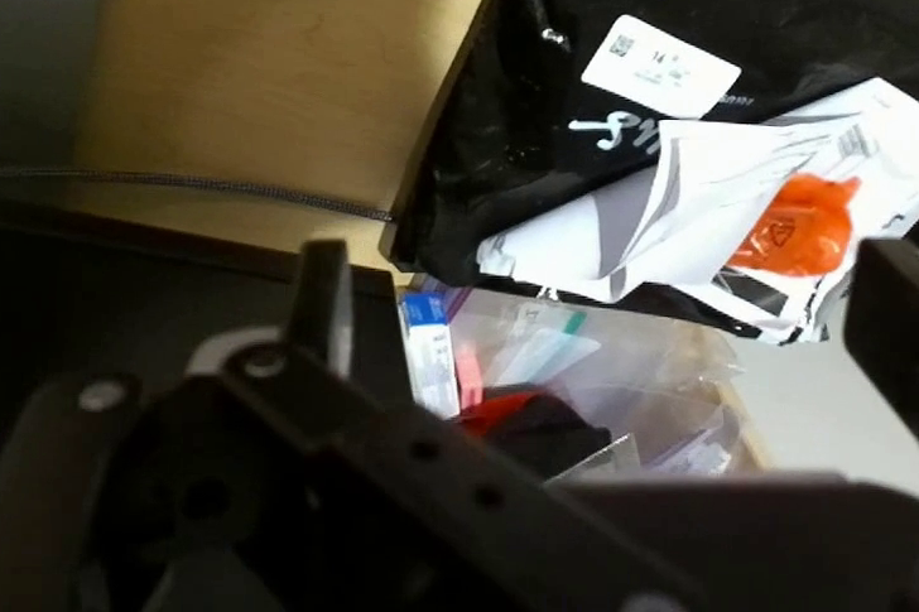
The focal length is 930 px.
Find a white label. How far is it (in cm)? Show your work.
Position in the image: (653, 68)
Endpoints: (646, 106), (678, 39)
Apparent size = √((678 - 646)² + (106 - 39)²) = 74 px
Physical size ≈ 4.3 cm
Distance = focal length × physical size / apparent size = 930 × 4.3 / 74 = 54.0 cm
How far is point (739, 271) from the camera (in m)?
0.688
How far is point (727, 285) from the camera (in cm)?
69.6
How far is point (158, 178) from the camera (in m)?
0.561
